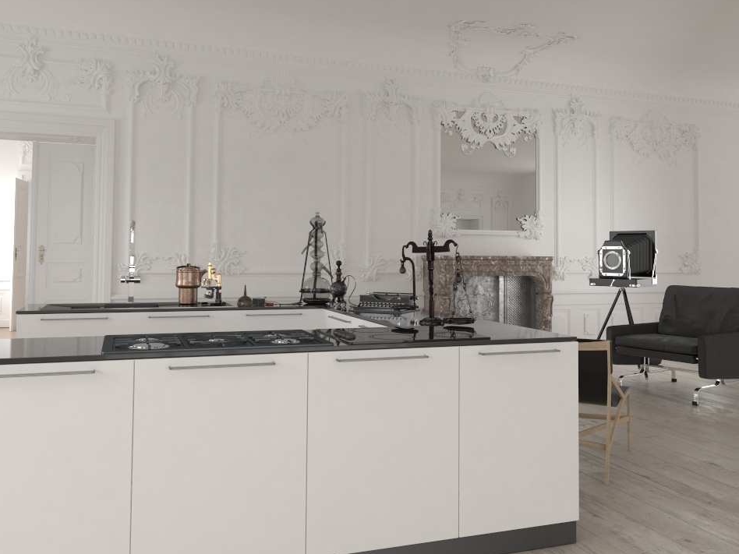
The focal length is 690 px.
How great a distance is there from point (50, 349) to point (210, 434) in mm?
652

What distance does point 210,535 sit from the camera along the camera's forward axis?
2.52 metres

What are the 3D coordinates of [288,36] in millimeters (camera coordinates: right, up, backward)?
(-892, 2661, -7450)

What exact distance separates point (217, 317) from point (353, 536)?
2.16 m

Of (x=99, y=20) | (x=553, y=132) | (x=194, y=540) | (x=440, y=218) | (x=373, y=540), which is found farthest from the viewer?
(x=553, y=132)

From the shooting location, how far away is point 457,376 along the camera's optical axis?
2830 millimetres

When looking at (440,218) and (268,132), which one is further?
(440,218)

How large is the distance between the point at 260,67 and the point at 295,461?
18.9ft

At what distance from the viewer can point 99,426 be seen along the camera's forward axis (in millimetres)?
2379

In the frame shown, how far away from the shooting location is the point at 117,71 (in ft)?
22.9

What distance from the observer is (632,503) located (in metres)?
3.54

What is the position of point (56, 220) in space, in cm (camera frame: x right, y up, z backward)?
(-334, 60, -734)

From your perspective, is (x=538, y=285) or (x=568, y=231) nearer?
(x=538, y=285)

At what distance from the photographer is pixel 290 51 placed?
754 centimetres

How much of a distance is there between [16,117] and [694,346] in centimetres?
658

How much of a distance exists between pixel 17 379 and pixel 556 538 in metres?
2.22

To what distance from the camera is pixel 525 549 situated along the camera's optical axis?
2.97m

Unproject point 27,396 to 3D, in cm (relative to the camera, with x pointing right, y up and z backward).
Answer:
(-112, -39, -230)

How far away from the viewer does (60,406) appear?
234 cm

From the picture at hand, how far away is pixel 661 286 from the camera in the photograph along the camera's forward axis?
30.8 ft

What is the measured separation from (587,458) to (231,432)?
8.58 feet

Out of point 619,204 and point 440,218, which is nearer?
point 440,218

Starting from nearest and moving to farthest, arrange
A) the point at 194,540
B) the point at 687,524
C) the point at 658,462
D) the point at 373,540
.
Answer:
1. the point at 194,540
2. the point at 373,540
3. the point at 687,524
4. the point at 658,462
